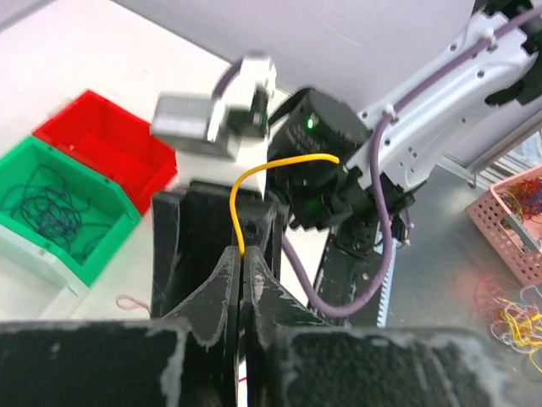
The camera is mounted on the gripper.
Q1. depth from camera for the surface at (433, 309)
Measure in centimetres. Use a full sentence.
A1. Along the camera's viewing axis, the surface at (433, 309) is 65.5 centimetres out.

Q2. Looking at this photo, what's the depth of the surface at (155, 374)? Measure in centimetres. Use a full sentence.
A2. Seen from the camera, the surface at (155, 374) lies at a depth of 3.0 centimetres.

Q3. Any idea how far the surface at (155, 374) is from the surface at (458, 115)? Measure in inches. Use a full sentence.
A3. The 3D distance between the surface at (155, 374) and the surface at (458, 115) comes to 18.3 inches.

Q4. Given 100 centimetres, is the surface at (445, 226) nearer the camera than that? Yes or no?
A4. Yes

